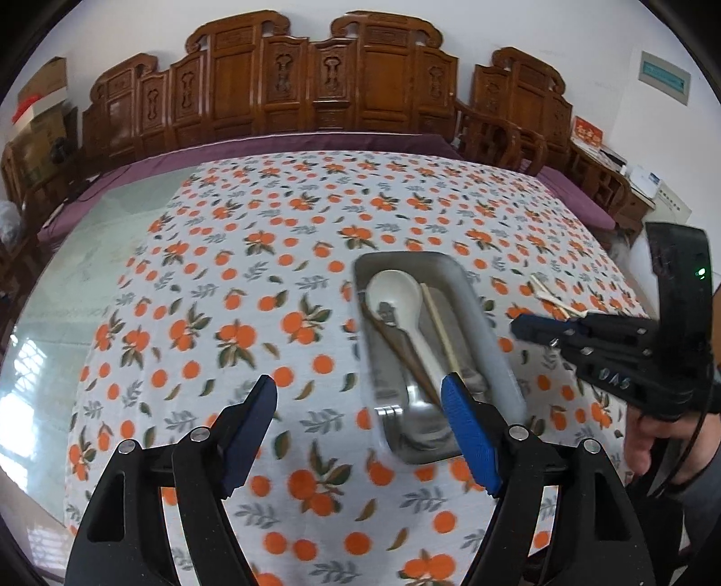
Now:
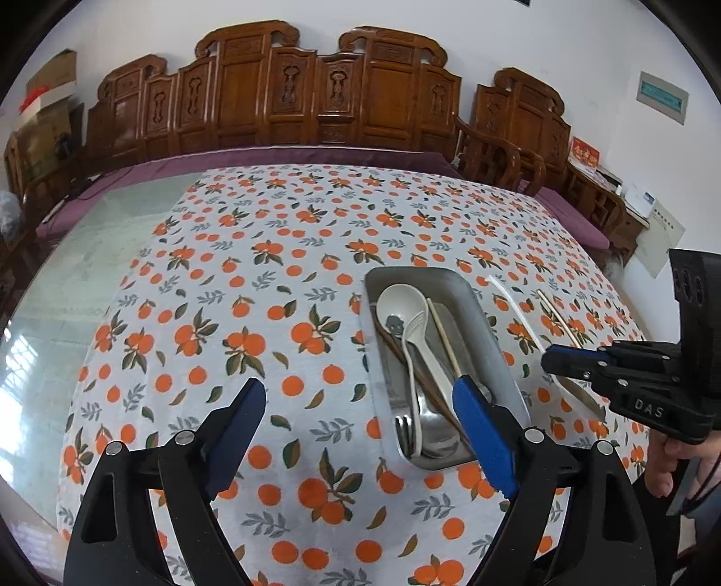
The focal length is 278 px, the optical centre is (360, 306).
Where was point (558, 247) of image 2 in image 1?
[560, 228]
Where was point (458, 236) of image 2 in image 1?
[456, 218]
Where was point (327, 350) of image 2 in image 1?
[317, 339]
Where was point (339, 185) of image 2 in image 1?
[334, 170]
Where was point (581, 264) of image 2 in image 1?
[585, 245]
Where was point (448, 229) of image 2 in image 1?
[445, 211]
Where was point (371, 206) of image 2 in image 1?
[365, 191]
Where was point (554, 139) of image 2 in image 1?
[555, 119]
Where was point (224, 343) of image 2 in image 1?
[217, 336]
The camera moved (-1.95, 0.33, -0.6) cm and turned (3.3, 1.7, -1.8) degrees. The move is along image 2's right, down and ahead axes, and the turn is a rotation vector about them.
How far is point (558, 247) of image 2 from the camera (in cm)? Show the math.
Same point in image 1: (560, 228)
Lens distortion: too large to triangulate
Depth by eye ≈ 52.6 cm
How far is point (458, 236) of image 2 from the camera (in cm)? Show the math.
Same point in image 1: (456, 218)
Lens distortion: too large to triangulate
Depth by eye ≈ 46.8 cm
